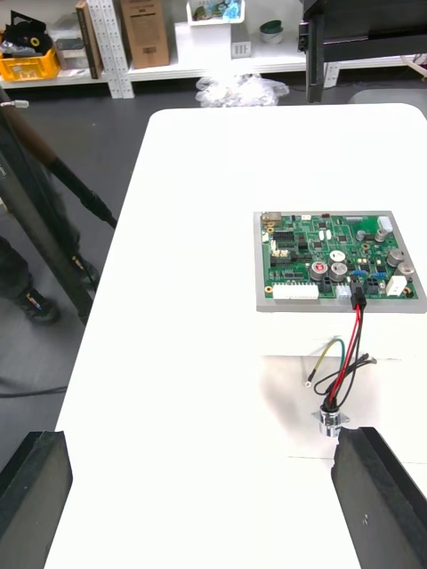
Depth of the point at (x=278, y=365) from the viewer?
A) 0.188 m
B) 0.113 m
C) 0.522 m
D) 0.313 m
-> C) 0.522 m
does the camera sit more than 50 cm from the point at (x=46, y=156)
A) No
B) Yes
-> B) Yes
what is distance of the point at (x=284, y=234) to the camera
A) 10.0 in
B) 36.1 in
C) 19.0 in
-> C) 19.0 in
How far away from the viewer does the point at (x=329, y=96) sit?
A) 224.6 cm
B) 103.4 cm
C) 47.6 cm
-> A) 224.6 cm
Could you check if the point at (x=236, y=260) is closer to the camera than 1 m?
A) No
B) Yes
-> B) Yes
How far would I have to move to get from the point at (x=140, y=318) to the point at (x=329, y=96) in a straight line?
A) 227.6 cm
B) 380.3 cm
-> A) 227.6 cm
